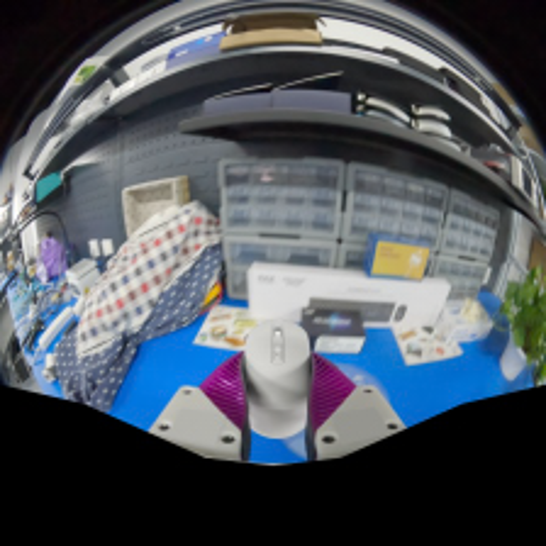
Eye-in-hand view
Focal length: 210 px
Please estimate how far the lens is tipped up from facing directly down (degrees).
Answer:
62°.
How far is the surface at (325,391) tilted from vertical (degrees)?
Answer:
66°.
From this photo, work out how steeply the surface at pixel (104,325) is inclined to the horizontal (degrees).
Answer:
74°.
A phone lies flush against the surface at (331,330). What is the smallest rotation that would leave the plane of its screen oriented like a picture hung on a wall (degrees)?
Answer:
86°.
